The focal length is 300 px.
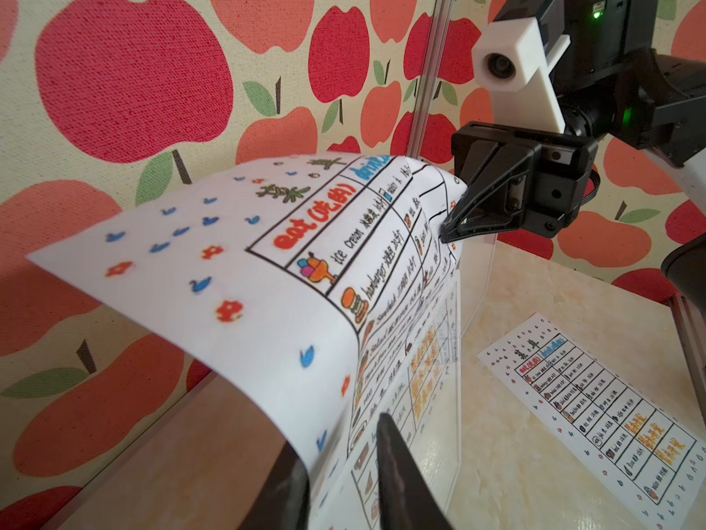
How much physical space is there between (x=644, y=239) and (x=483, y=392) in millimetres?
590

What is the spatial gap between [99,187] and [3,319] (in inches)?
5.17

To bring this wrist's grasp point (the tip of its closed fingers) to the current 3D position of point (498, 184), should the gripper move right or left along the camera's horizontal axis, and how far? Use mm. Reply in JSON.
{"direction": "right", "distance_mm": 103}

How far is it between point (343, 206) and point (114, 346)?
0.36 m

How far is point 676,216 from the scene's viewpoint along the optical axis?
682mm

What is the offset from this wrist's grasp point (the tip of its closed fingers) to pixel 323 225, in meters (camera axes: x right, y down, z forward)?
(-0.010, -0.064, 0.024)

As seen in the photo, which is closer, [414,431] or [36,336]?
[414,431]

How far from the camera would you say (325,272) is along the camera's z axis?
0.344 feet

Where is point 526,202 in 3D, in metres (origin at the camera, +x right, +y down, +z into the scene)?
(0.127, -0.043, 0.220)

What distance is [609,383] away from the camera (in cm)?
54.7

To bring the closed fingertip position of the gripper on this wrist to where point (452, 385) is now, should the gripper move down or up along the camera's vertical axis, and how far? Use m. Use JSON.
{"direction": "down", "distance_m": 0.055}

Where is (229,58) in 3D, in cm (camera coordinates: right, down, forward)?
(-14.4, -22.4, 33.6)

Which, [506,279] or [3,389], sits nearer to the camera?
[3,389]

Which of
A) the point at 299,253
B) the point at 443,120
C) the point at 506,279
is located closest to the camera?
the point at 299,253

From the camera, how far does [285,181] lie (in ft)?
0.45

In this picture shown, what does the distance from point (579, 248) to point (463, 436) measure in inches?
25.05

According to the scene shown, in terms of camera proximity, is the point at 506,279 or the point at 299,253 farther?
the point at 506,279

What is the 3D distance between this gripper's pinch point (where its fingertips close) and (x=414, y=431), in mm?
138

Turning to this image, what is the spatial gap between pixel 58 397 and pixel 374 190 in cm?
39.7

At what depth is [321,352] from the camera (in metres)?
0.09

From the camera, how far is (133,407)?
1.283 ft

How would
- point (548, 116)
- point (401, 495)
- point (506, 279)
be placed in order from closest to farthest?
1. point (401, 495)
2. point (548, 116)
3. point (506, 279)

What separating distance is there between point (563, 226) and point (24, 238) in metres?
0.43

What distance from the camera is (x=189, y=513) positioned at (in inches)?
13.93

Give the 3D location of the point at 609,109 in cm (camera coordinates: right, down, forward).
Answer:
(20.2, -11.5, 23.7)

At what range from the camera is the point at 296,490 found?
67mm

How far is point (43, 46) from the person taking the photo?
0.695 feet
